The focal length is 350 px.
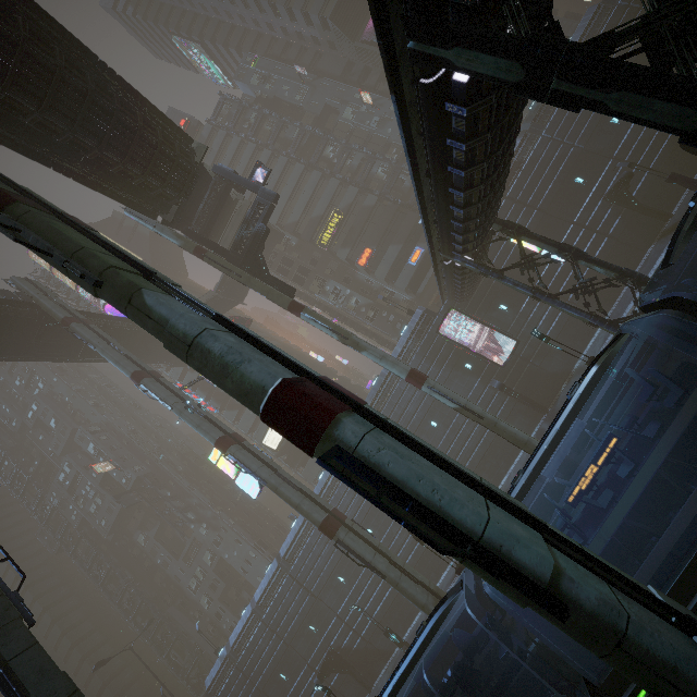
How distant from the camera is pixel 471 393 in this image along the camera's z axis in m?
31.3

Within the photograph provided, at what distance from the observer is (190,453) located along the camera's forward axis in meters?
66.3

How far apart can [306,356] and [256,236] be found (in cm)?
3863

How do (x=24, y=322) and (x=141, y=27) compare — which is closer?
(x=24, y=322)

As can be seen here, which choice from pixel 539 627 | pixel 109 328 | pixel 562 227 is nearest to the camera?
pixel 539 627

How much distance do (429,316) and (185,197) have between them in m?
22.2

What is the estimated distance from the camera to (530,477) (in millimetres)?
9047

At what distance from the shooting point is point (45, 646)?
64.1 m

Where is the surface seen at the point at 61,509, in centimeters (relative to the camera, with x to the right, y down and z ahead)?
(-5008, 2803, 6081)

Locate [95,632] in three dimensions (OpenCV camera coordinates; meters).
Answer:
(-48.36, 54.19, 66.56)

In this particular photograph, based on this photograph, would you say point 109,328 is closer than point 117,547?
Yes

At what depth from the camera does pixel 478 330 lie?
31.6m

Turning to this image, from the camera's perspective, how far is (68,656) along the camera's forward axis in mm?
62812

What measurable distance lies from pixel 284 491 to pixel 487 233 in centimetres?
1930

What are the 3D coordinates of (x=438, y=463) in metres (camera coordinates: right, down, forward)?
(1.48, 1.89, 5.72)

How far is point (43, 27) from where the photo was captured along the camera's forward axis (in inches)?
573

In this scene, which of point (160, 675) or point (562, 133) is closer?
point (562, 133)

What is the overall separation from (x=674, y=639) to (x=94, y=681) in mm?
91176

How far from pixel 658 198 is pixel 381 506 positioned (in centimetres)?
3699

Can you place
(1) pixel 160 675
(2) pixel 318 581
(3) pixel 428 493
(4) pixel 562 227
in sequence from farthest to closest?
(1) pixel 160 675 → (2) pixel 318 581 → (4) pixel 562 227 → (3) pixel 428 493

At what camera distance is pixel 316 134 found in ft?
164

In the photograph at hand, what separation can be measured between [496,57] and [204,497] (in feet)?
213

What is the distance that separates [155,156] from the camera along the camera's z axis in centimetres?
1966
